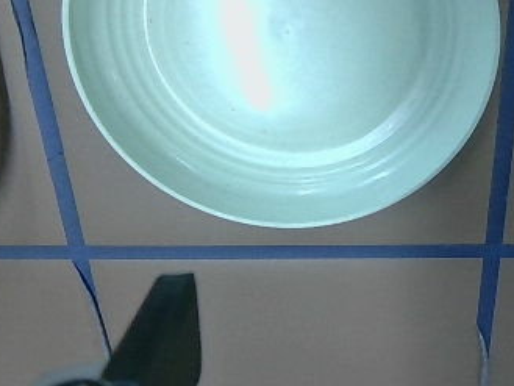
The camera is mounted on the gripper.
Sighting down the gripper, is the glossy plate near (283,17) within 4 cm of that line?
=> no
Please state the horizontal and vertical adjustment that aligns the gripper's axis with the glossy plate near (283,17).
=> Left: 5.3 cm, up: 4.2 cm.
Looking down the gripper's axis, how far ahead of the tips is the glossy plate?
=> 19.5 cm.
